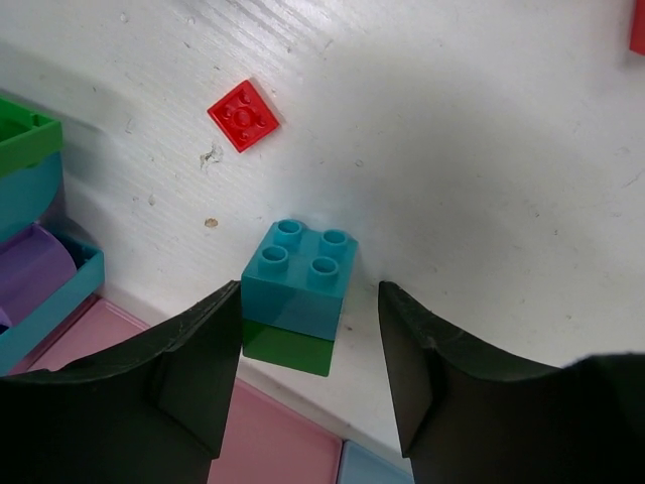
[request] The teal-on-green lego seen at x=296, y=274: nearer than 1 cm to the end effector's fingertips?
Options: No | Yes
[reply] No
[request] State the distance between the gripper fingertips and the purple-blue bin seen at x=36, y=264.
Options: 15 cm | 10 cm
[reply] 10 cm
